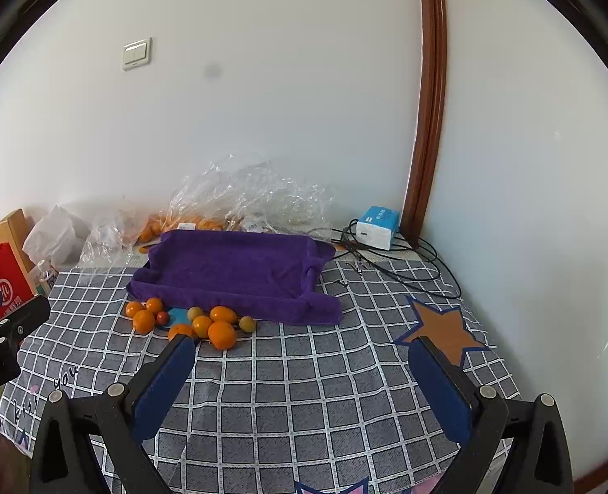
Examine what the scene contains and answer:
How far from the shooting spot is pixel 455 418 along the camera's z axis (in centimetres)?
5.7

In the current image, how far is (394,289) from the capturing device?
46.4 centimetres

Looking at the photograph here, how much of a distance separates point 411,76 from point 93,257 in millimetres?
955

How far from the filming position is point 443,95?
1.697ft

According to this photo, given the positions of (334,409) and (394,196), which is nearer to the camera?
(334,409)

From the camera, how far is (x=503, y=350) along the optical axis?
0.358 metres

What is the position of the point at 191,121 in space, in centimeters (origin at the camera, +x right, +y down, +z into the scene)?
(-29.0, -33.4, 55.1)

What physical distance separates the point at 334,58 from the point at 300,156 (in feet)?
0.964

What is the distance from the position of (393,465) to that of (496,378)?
238 millimetres

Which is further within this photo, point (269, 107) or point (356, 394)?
point (269, 107)

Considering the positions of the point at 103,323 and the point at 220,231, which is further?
the point at 220,231

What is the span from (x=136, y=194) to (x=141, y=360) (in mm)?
530

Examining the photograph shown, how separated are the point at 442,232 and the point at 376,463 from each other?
0.590 metres

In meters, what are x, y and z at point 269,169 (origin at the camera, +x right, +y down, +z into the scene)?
(-0.088, -0.204, 0.630)

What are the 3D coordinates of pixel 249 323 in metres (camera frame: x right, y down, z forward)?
(-0.083, 0.114, 0.358)

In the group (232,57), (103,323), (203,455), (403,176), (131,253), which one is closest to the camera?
(203,455)

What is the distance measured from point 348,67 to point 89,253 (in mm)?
796

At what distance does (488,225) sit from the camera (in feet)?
1.430

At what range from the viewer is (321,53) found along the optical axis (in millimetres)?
506

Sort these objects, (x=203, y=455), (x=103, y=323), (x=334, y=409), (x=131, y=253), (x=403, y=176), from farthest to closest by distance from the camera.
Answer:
(x=403, y=176) → (x=131, y=253) → (x=103, y=323) → (x=334, y=409) → (x=203, y=455)

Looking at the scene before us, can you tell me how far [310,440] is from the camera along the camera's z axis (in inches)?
8.82

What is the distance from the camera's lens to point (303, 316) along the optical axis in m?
0.377

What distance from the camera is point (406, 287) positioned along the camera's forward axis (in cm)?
47.6
